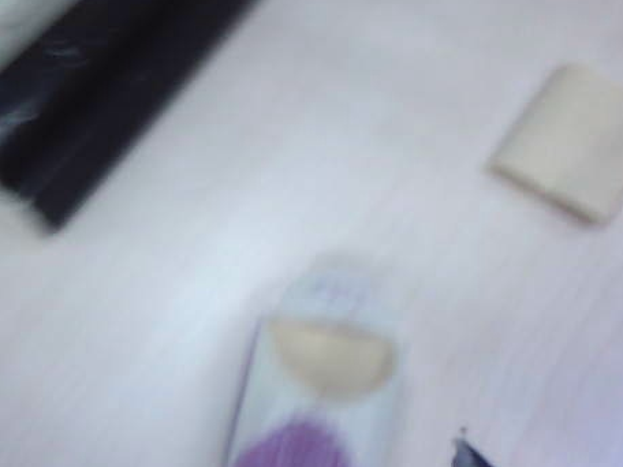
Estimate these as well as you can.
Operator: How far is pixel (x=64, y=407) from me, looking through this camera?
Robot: Roughly 22.5 cm from the viewpoint.
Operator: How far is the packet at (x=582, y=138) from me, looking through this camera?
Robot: Roughly 28.3 cm from the viewpoint.
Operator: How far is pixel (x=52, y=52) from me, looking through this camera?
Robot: Roughly 22.6 cm from the viewpoint.
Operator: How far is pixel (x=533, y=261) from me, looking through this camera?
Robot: Roughly 26.0 cm from the viewpoint.
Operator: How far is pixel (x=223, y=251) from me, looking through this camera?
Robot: Roughly 25.2 cm from the viewpoint.
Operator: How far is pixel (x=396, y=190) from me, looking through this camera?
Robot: Roughly 26.9 cm from the viewpoint.
